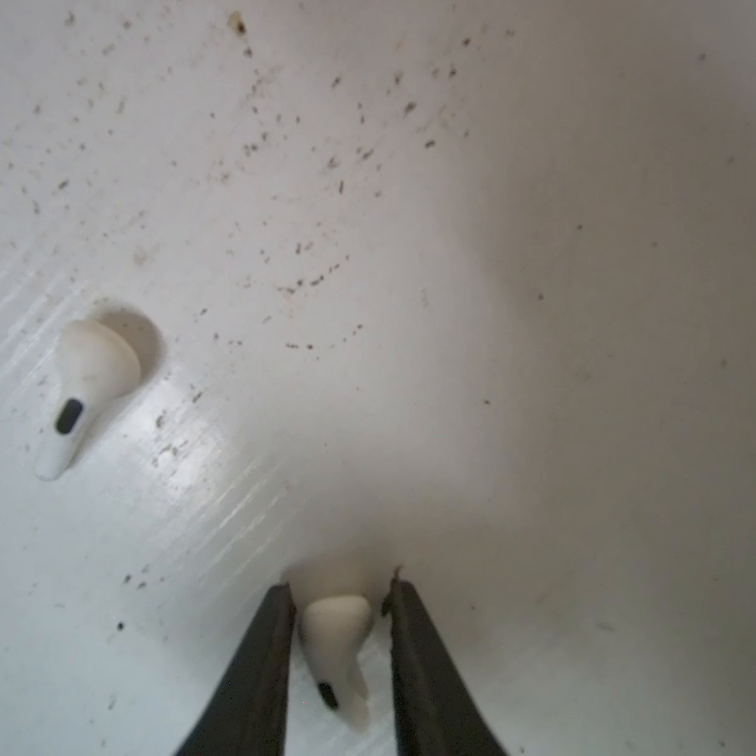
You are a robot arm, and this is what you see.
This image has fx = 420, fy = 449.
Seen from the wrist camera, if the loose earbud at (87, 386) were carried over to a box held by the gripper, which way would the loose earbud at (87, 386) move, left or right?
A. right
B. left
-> A
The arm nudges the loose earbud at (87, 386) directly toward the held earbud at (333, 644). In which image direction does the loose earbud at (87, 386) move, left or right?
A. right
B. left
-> A
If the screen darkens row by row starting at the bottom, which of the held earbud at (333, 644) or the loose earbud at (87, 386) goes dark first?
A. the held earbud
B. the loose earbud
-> A
